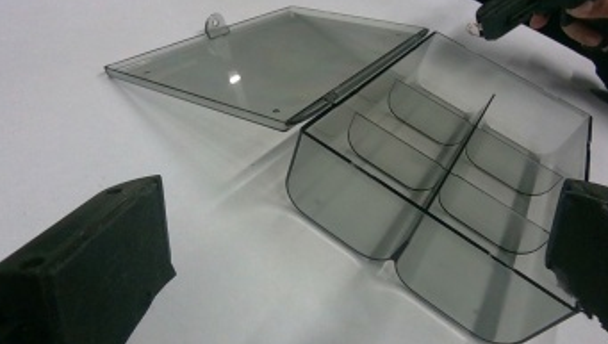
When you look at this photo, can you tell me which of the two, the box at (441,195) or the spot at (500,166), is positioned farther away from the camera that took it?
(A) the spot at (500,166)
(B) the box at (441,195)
A

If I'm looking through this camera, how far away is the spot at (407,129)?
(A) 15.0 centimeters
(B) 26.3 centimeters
B

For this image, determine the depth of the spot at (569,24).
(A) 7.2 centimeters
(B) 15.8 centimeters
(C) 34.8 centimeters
C

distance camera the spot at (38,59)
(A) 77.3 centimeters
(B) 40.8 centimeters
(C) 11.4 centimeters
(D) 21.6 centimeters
D

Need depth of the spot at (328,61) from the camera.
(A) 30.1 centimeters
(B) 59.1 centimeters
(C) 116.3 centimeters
A

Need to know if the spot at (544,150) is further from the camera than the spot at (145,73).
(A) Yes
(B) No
A

